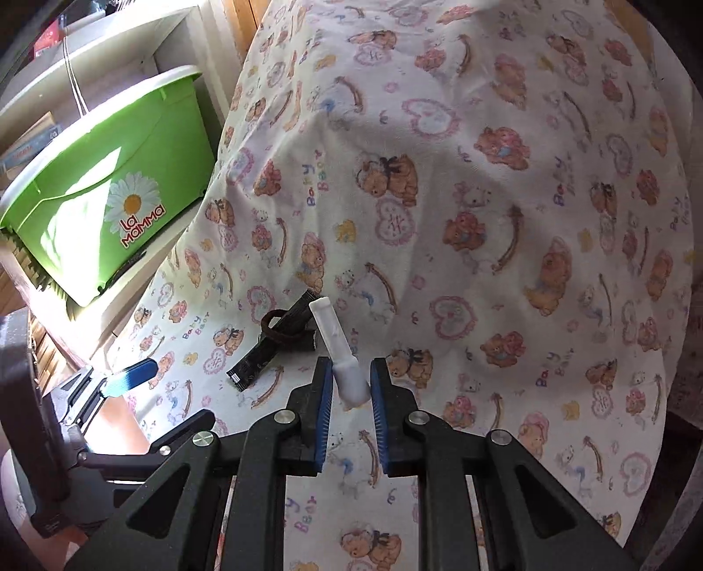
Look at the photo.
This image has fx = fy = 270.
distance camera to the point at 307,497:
13.7 centimeters.
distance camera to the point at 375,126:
12.7 centimeters.
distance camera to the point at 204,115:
40.9 centimeters.
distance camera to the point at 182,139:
35.8 centimeters.
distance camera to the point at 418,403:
17.0 centimeters.
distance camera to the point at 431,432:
7.1 centimeters.
